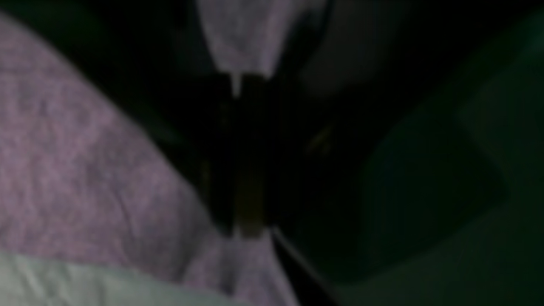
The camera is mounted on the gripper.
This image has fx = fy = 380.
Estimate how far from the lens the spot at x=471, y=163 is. approx. 4.7 in
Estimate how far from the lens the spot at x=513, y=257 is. approx. 4.4 in
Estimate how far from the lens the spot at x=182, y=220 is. approx. 6.8 in
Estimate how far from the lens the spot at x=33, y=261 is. approx. 8.9 in
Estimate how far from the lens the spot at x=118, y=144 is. approx. 7.7 in
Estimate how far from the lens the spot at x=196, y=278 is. approx. 6.6 in
